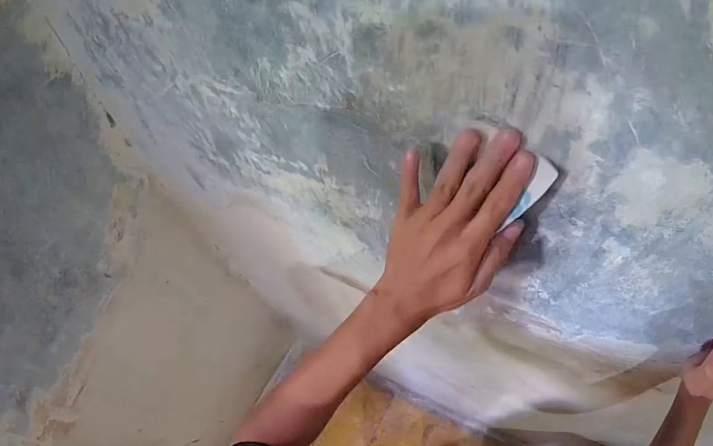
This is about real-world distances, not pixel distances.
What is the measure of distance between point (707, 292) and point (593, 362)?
24.9 centimetres

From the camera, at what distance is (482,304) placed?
0.45 m

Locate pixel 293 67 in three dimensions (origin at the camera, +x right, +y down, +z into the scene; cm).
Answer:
(-5.3, -12.7, 28.3)

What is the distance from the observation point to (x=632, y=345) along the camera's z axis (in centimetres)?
31.2

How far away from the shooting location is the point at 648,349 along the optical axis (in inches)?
11.80

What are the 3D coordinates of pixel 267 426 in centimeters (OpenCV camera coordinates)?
(-9.9, 21.0, 34.4)

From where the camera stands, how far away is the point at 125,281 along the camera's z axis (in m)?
0.80

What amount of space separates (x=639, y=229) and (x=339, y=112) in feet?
0.82

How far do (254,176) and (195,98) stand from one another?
0.14 m

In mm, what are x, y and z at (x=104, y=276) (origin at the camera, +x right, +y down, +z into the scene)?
(-595, 105, 725)

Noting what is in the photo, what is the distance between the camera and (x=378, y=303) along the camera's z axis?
323 mm

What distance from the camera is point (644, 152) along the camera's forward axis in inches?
6.51

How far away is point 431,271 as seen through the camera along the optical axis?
281 millimetres

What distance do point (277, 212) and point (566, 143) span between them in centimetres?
45.7

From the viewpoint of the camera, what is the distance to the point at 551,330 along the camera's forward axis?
39.4 cm

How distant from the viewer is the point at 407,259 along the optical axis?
0.30 metres
